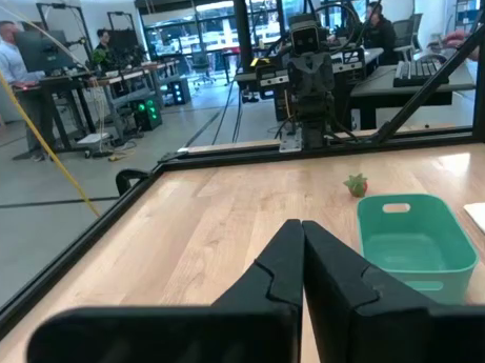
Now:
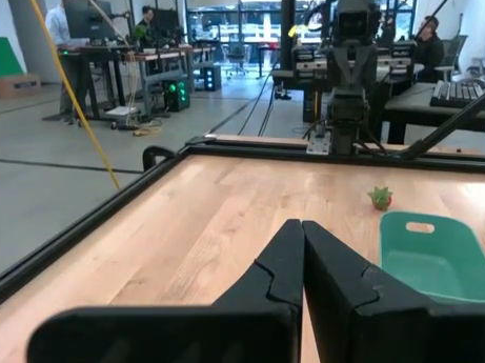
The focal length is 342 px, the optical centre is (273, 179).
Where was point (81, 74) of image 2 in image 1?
[44, 107]
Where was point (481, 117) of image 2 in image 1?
[442, 90]
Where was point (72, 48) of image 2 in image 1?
[30, 83]
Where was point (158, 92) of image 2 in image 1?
[127, 113]
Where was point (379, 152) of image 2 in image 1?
[349, 140]
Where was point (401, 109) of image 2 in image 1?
[367, 95]
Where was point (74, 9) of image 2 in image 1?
[26, 43]
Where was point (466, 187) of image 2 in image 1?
[438, 161]
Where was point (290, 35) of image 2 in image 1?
[249, 41]
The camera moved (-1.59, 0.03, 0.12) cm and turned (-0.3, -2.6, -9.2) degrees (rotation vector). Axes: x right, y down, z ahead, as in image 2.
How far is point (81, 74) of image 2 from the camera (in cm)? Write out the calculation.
Same point in image 1: (44, 107)
Lens distortion: small
Corrected for the turn = (44, 107) rotated by (0.3, 2.6, 9.2) degrees = (80, 74)
Disparity in x = 80 - 81 = -1 px, too small to triangulate
Estimated depth ≈ 396.4 cm
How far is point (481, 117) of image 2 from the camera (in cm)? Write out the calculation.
Same point in image 1: (442, 90)
Lens distortion: small
Corrected for the turn = (442, 90) rotated by (0.3, 2.6, 9.2) degrees = (475, 116)
Disparity in x = 475 - 481 = -6 px, too small to triangulate
Estimated depth ≈ 94.2 cm
